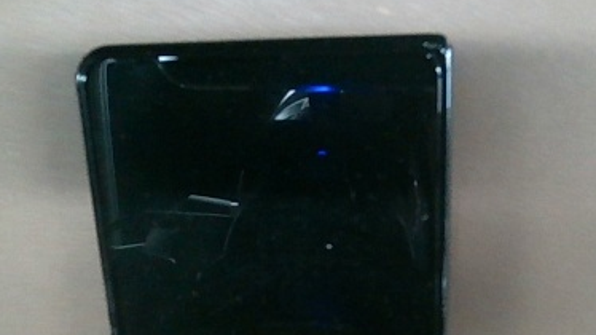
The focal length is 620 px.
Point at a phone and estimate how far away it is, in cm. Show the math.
Pixel: (270, 174)
Edge pixels: (110, 319), (443, 319)
Span in the image = 443 - 110 = 333 px
True span ~ 7.0 cm
Distance = focal length * true span / span in the image = 620 * 7.0 / 333 = 13.0 cm
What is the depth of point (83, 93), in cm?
11.7
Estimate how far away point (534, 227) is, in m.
0.139
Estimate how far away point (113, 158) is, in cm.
11.9
